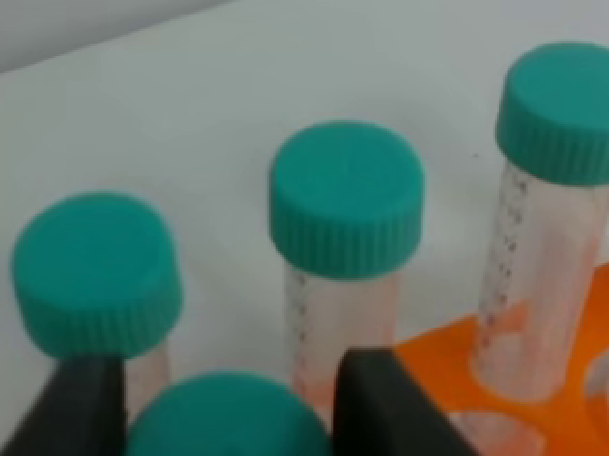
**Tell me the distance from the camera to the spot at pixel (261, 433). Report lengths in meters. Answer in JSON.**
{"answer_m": 0.113}

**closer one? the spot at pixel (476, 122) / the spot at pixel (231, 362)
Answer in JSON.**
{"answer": "spot at pixel (231, 362)"}

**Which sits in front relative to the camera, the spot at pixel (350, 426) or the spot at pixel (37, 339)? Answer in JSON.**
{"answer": "spot at pixel (350, 426)"}

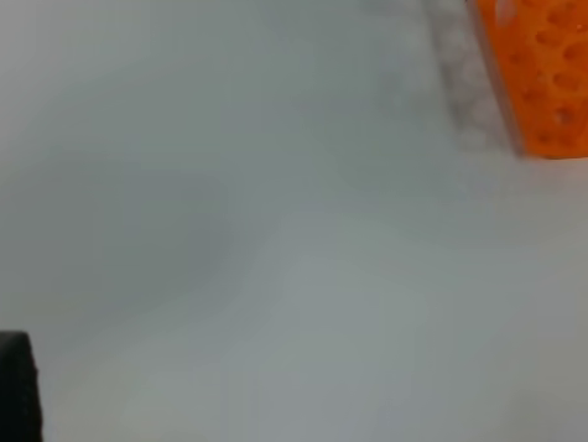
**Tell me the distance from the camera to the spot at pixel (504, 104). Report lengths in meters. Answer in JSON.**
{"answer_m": 0.438}

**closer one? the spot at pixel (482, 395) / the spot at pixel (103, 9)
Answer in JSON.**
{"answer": "spot at pixel (482, 395)"}

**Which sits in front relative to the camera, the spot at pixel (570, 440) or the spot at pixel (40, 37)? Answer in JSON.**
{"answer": "spot at pixel (570, 440)"}

